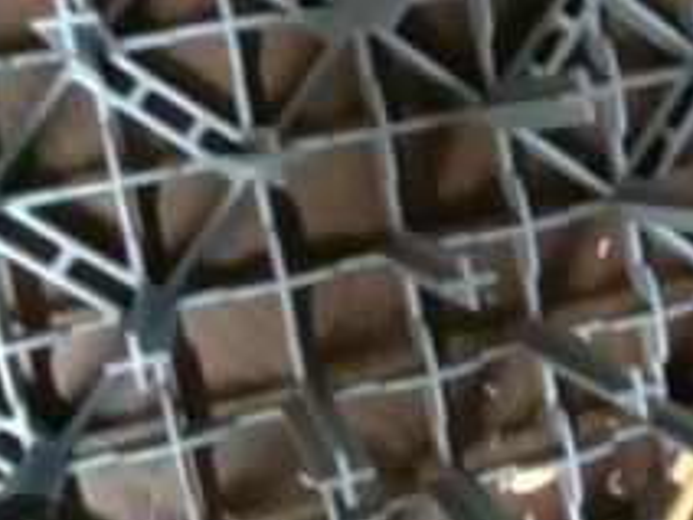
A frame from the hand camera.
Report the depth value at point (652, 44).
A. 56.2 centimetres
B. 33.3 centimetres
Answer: B
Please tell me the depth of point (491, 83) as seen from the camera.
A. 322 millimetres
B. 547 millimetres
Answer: A
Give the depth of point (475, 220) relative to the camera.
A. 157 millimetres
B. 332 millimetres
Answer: B
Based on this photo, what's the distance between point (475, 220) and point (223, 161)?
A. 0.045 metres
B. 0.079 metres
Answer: B
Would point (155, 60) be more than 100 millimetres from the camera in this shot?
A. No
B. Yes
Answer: B
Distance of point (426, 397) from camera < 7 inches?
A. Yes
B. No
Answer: B
